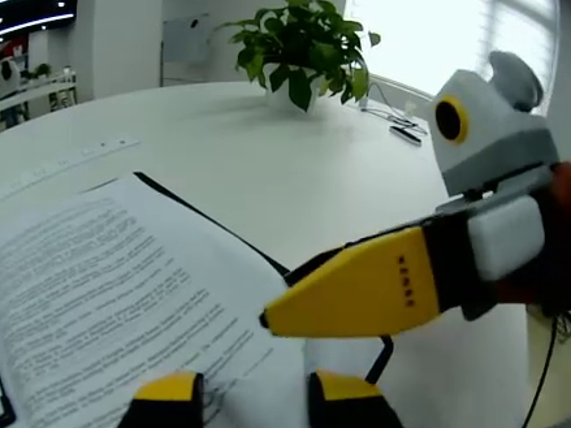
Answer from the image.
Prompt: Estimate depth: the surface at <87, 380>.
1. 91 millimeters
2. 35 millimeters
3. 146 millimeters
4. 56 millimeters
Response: 1. 91 millimeters

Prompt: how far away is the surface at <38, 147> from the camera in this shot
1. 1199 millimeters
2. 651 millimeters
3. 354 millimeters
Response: 3. 354 millimeters

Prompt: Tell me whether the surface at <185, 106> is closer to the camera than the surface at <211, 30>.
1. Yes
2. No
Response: 1. Yes

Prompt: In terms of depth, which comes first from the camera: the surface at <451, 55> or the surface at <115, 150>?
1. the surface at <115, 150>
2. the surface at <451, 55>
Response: 1. the surface at <115, 150>

